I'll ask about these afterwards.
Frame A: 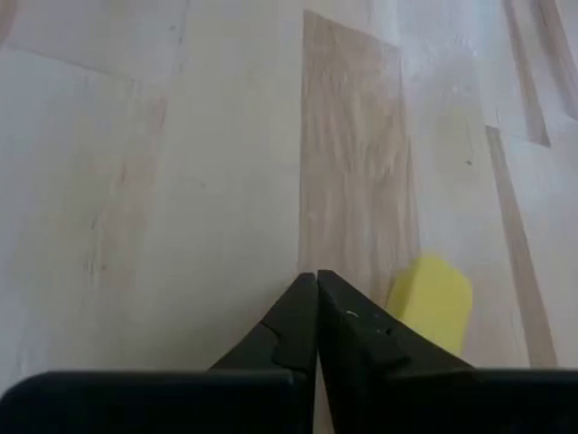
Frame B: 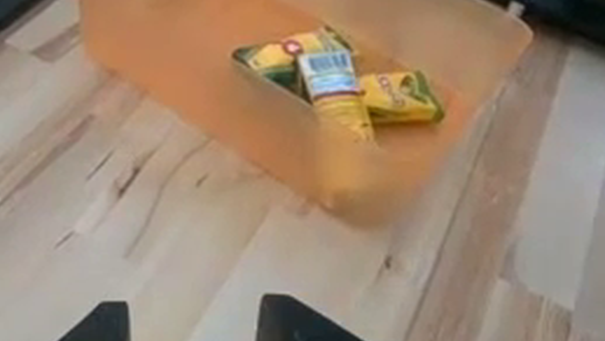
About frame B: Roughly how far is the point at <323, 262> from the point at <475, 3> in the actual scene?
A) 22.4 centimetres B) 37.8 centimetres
A
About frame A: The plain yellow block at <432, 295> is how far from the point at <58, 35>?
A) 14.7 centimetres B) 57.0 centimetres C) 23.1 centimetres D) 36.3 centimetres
A
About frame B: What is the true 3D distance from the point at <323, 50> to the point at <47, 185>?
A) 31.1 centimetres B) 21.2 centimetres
B
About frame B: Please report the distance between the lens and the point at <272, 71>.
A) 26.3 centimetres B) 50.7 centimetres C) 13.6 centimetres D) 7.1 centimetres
B
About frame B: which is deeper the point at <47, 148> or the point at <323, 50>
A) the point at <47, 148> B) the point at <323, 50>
B
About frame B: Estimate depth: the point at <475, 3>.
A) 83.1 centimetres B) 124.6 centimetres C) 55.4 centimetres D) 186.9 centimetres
C
